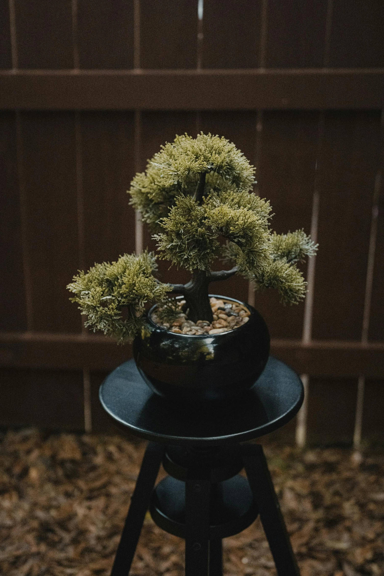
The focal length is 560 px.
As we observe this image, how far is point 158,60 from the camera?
1696 mm

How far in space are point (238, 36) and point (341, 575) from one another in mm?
1549

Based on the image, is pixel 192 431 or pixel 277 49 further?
pixel 277 49

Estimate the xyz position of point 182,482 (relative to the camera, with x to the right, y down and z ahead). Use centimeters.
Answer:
(-2, 45, 129)

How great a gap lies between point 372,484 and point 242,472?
1.38 feet

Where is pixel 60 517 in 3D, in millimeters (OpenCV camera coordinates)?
(-397, 694, 1689)

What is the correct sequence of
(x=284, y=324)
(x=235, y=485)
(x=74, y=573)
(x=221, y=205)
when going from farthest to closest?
1. (x=284, y=324)
2. (x=74, y=573)
3. (x=235, y=485)
4. (x=221, y=205)

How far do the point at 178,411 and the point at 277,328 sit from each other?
3.01 feet

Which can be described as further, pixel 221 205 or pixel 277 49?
pixel 277 49

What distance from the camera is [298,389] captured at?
43.9 inches

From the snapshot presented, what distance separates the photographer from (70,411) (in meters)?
2.04

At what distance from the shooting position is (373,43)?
1.66m

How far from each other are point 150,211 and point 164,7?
840 millimetres

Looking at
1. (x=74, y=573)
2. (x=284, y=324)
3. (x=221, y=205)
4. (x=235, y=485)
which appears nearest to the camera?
(x=221, y=205)

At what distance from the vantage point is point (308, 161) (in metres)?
1.76

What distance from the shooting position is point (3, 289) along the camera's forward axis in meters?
1.93

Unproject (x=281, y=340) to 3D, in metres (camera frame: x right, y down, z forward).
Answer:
(0.30, 0.18, 1.89)

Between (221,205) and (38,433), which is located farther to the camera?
(38,433)

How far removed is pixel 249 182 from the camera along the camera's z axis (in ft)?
3.55

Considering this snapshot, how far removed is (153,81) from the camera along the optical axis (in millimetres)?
1685

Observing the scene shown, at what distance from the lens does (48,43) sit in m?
1.71

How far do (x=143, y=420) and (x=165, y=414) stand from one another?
0.14 feet

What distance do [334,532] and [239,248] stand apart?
104cm
